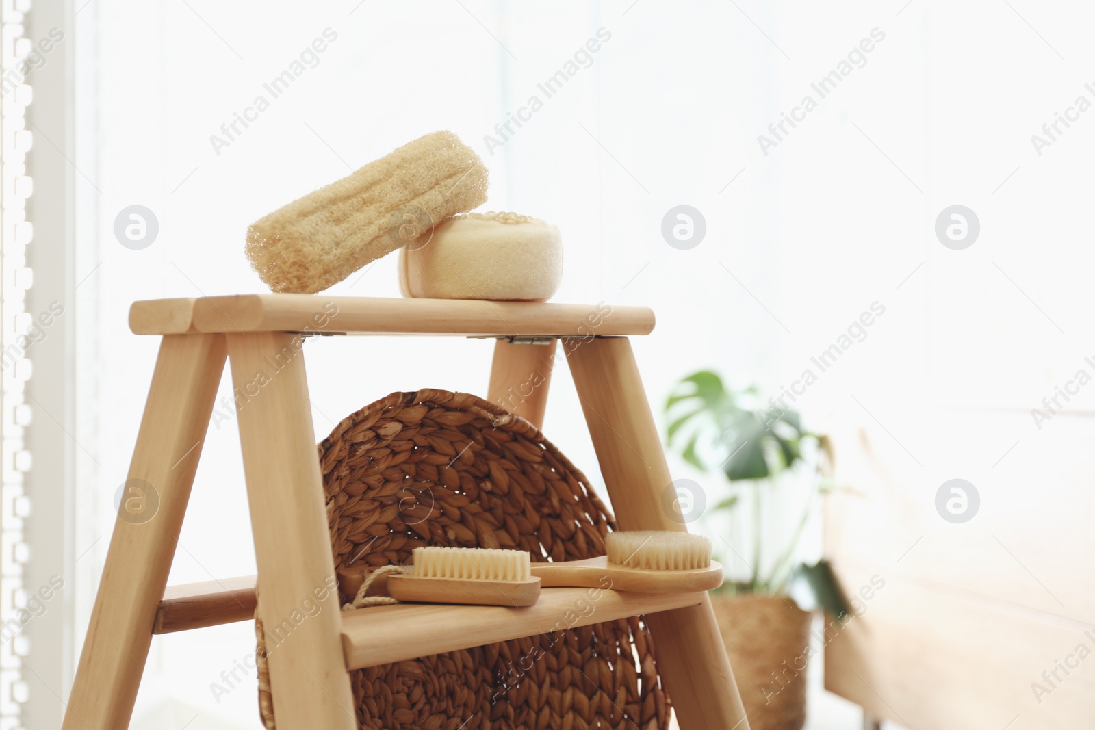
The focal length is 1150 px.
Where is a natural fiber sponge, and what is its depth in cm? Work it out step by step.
Location: (367, 215)
Opposite edges: (255, 269), (479, 158)
Apparent size = √((479 - 255)² + (269 - 158)²) = 250 px
True size ≈ 16.6 cm
Depth = focal length · true size / apparent size = 1150 · 16.6 / 250 = 76.4 cm
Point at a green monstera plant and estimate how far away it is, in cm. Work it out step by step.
Location: (755, 468)
Opposite edges: (699, 372), (835, 615)
Apparent size = √((835 - 699)² + (615 - 372)²) = 278 px
True size ≈ 40.9 cm
Depth = focal length · true size / apparent size = 1150 · 40.9 / 278 = 169.2 cm
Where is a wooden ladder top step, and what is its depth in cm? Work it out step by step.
Location: (383, 317)
Opposite edges: (129, 312), (651, 321)
Apparent size = √((651 - 129)² + (321 - 312)²) = 522 px
True size ≈ 33.7 cm
Depth = focal length · true size / apparent size = 1150 · 33.7 / 522 = 74.2 cm
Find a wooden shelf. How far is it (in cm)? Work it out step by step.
Location: (419, 620)
Opposite edges: (157, 620), (700, 602)
Apparent size = √((700 - 157)² + (620 - 602)²) = 543 px
True size ≈ 35.0 cm
Depth = focal length · true size / apparent size = 1150 · 35.0 / 543 = 74.1 cm
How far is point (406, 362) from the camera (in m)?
1.533
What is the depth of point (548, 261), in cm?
81.3
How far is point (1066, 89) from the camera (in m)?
1.589
